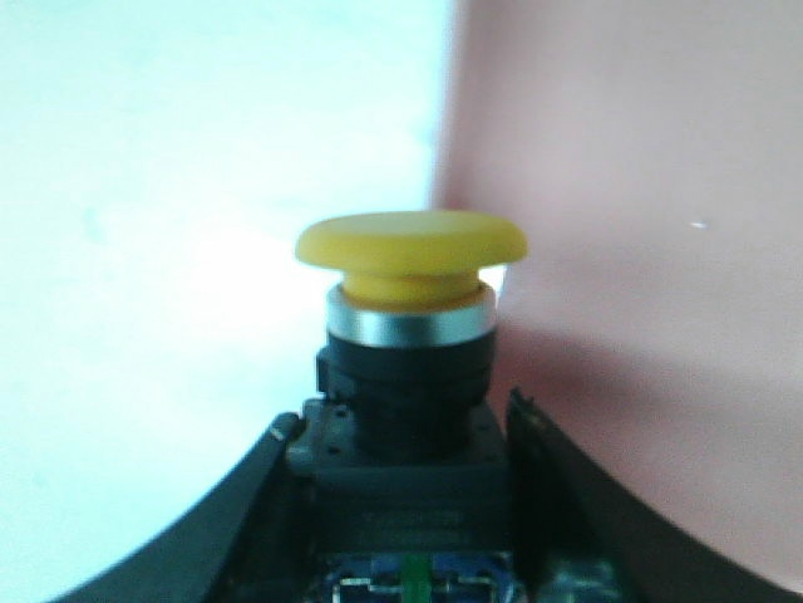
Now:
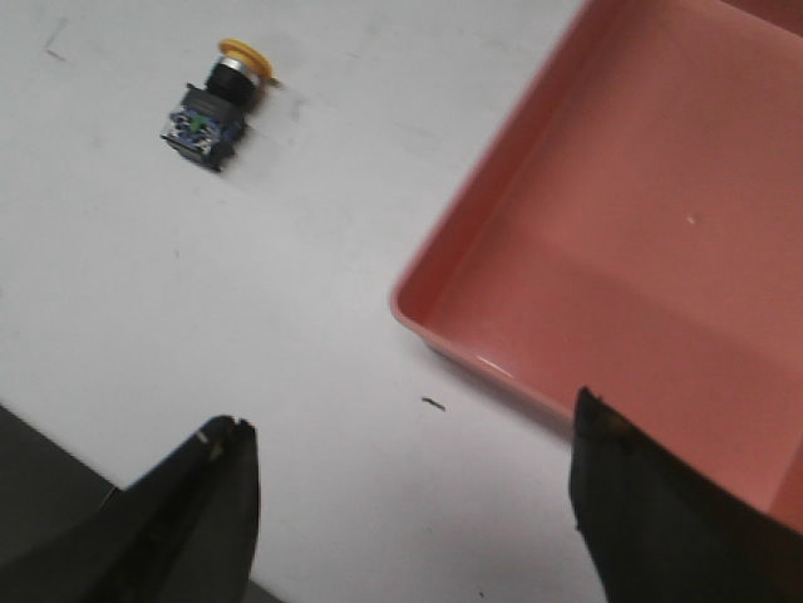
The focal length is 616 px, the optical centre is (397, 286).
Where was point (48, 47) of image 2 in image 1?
out of view
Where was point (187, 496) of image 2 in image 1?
on the gripper
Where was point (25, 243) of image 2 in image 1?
out of view
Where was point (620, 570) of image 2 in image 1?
on the gripper
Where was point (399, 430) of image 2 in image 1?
out of view
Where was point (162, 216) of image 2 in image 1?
out of view
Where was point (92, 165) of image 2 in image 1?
out of view
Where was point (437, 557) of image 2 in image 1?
out of view
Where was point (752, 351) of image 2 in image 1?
out of view
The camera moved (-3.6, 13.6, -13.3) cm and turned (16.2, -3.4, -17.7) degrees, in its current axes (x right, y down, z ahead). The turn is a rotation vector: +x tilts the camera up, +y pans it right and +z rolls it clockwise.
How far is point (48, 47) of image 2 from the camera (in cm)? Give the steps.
In image 1: out of view, so can't triangulate
Depth ≈ 44.2 cm
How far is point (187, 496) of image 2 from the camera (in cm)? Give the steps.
In image 1: it moves with the camera, so can't triangulate
Depth ≈ 8.6 cm
